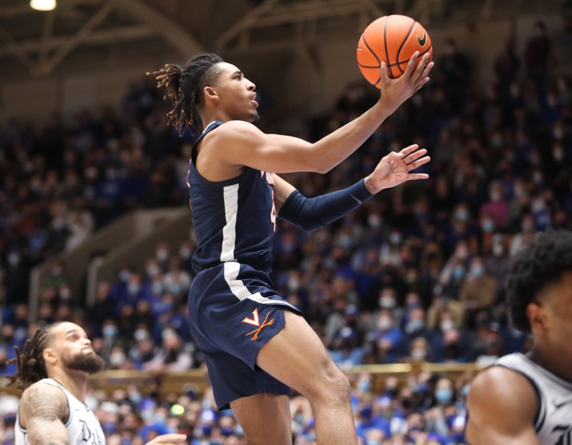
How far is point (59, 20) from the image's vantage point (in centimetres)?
2267

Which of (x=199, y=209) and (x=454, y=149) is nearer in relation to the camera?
(x=199, y=209)

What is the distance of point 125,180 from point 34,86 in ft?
21.6

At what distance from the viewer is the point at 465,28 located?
18109 mm

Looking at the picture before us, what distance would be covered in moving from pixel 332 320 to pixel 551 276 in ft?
32.5

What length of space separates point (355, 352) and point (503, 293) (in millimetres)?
2269

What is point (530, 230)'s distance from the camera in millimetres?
12195

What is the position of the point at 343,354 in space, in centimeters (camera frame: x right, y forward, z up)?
(82, 1154, -186)

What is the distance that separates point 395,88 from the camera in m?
3.60

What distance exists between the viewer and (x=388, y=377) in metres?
10.2

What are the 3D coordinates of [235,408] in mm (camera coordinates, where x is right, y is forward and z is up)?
(-251, 4031, -918)

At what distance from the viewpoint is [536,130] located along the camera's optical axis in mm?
14938

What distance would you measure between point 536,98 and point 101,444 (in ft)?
41.8

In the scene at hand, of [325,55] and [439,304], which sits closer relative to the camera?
[439,304]

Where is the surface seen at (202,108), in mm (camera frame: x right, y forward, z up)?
(-438, 4277, 599)

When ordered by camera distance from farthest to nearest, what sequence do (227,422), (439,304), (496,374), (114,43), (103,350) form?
(114,43)
(103,350)
(439,304)
(227,422)
(496,374)

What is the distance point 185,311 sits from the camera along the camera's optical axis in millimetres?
14141

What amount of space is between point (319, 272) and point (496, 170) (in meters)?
3.58

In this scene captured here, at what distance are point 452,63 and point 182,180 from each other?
668cm

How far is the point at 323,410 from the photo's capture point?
11.5ft

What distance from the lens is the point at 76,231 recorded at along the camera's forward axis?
19469 millimetres

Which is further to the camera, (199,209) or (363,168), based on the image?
(363,168)

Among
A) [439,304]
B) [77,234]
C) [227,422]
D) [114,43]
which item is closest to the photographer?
[227,422]
